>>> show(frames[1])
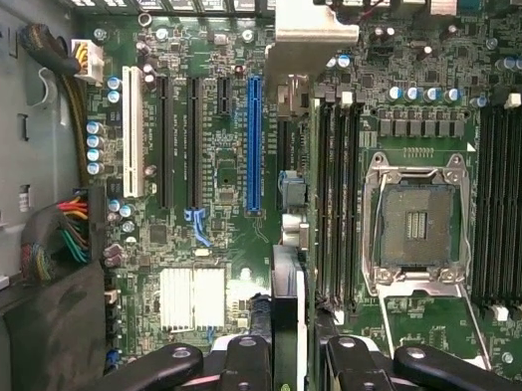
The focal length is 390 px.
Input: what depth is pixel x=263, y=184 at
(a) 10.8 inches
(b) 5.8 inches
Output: a
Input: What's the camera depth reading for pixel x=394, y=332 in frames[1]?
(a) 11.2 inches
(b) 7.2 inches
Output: a
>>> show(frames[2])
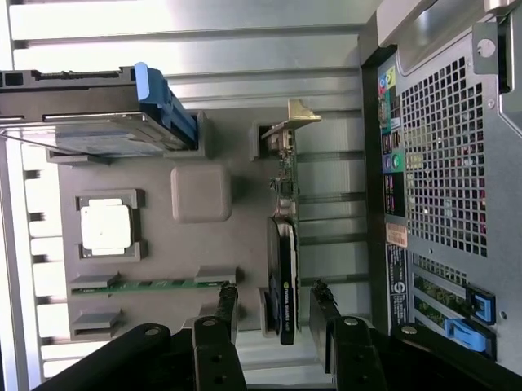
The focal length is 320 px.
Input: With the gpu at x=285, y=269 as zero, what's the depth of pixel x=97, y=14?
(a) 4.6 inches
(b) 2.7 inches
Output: b
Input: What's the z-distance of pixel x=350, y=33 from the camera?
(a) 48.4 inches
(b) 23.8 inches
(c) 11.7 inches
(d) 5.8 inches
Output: c
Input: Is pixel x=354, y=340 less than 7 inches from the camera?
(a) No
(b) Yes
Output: b
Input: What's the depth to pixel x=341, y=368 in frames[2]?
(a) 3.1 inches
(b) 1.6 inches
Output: a
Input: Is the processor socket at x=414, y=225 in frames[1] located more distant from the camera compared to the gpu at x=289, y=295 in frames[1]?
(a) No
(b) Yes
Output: b
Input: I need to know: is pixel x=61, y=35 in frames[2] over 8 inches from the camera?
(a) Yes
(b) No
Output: a
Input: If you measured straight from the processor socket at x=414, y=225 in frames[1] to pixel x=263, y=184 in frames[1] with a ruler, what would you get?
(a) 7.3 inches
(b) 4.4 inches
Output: b
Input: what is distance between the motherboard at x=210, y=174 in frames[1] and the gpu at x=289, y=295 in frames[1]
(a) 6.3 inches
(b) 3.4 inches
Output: a
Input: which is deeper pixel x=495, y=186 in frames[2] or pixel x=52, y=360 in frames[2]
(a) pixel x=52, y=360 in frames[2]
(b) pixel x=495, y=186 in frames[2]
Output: a
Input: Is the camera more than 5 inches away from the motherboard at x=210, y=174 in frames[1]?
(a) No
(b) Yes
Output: b
